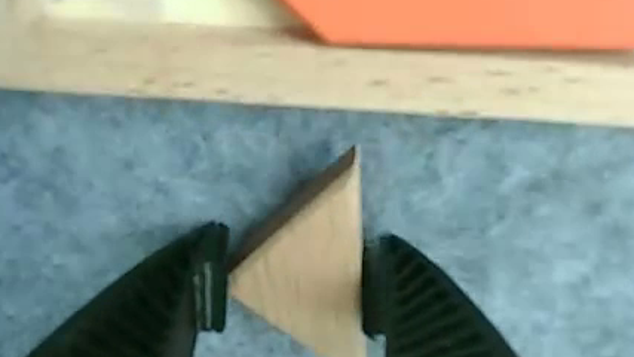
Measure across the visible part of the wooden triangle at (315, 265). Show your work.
Physical size ≈ 2.1 cm
Opposite edges: (231, 268), (362, 264)
Size in the image = √((362 - 231)² + (268 - 264)²) = 131 px
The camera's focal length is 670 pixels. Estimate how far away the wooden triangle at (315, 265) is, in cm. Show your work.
Depth = focal length × physical size / size in the image = 670 × 2.1 / 131 = 10.7 cm
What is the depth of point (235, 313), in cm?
11.8
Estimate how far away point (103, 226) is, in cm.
11.2
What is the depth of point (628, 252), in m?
0.103
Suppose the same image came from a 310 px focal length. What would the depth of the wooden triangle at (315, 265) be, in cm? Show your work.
Depth = focal length × physical size / size in the image = 310 × 2.1 / 131 = 5.0 cm
